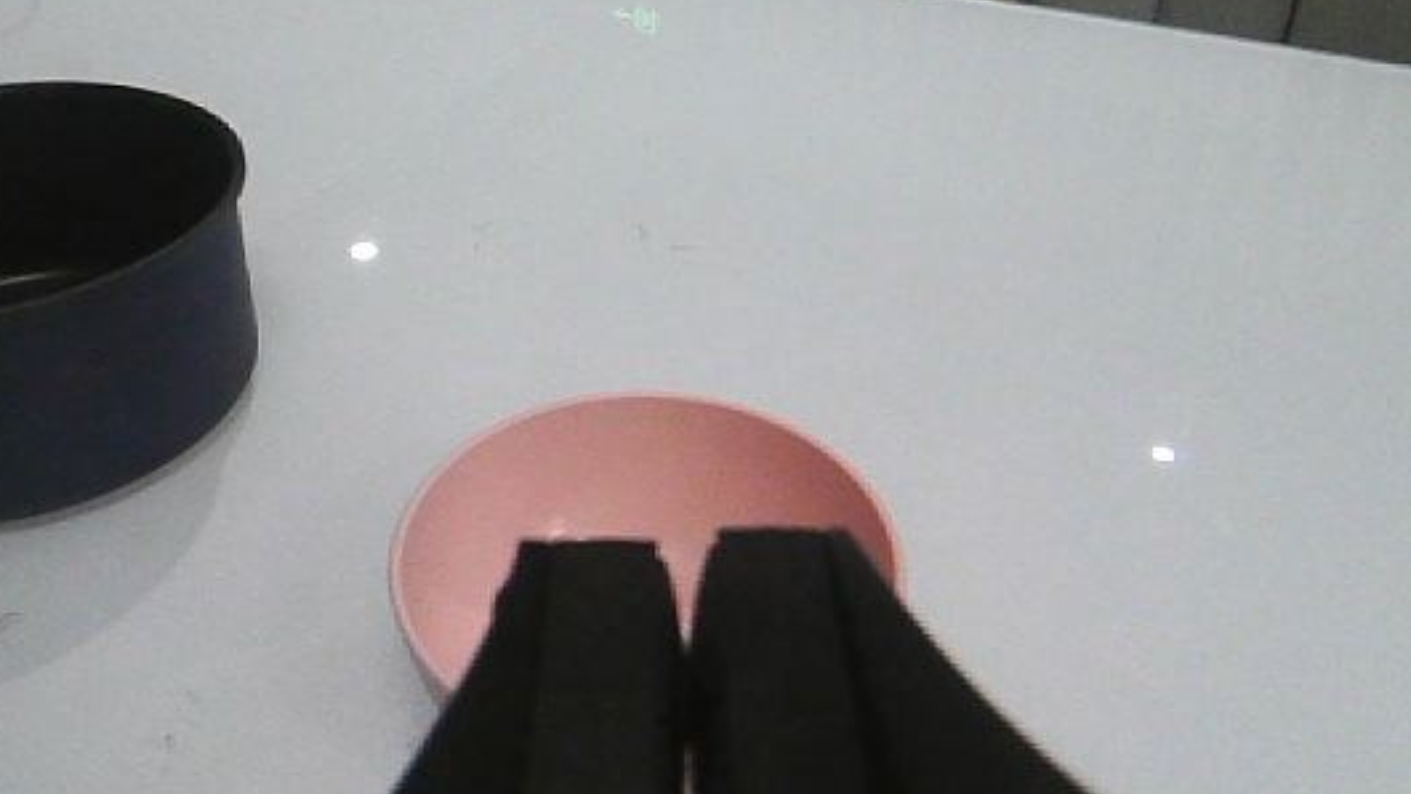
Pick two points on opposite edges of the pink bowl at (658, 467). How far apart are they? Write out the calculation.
True size ≈ 13.3 cm
Edge pixels: (392, 576), (845, 465)
Size in pixels = √((845 − 392)² + (576 − 465)²) = 466 px
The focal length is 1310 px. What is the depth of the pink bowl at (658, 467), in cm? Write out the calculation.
Depth = focal length × true size / size in pixels = 1310 × 13.3 / 466 = 37.4 cm
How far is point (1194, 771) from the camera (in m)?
0.36
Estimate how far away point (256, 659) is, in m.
0.39
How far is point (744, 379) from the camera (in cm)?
50.8
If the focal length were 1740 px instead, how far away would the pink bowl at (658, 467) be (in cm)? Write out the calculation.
Depth = focal length × true size / size in pixels = 1740 × 13.3 / 466 = 49.7 cm
